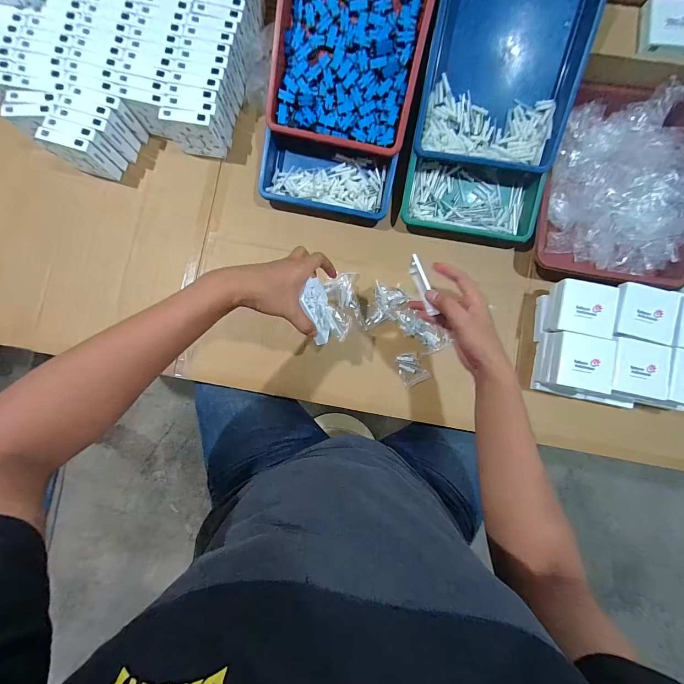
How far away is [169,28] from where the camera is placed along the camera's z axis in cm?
52.9

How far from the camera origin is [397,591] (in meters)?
0.221

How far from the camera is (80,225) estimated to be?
585mm

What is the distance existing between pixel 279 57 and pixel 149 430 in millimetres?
1290

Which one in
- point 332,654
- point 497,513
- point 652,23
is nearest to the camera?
point 332,654

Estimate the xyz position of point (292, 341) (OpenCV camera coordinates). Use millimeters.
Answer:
(-91, -2, 575)

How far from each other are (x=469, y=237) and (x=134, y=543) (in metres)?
1.539

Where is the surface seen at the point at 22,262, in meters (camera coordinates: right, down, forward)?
(-0.577, -0.144, 0.567)

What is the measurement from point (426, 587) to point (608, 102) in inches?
31.13

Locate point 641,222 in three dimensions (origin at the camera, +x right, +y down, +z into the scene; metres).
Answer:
(0.508, -0.203, 0.532)

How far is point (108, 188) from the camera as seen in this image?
23.42 inches

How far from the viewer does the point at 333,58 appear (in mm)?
518

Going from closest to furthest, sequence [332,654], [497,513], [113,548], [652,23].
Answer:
[332,654] → [497,513] → [652,23] → [113,548]

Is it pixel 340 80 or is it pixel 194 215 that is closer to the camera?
pixel 340 80

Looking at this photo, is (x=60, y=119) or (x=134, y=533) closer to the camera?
(x=60, y=119)

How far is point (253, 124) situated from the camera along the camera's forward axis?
607 millimetres

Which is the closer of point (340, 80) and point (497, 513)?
point (497, 513)

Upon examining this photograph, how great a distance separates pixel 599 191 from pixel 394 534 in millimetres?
635

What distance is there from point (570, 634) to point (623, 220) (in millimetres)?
604

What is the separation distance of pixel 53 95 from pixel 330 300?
0.567 m

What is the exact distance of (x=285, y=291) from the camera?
0.393 m

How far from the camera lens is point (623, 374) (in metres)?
0.482

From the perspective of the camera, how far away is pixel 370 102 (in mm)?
528
